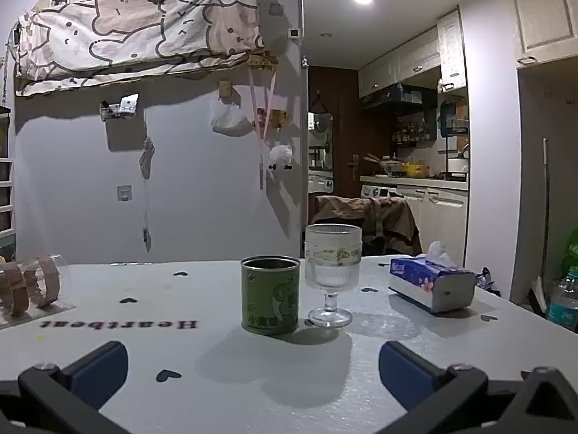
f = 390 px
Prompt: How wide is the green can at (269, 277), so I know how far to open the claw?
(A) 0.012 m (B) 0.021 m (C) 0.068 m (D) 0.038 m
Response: (C)

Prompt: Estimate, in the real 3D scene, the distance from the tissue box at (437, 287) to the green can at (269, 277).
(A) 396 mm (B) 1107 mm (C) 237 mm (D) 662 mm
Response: (C)

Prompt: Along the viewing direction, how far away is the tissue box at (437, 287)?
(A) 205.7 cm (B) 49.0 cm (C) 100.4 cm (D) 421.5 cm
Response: (B)

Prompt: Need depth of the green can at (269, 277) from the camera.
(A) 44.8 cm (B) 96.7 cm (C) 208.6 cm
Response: (A)

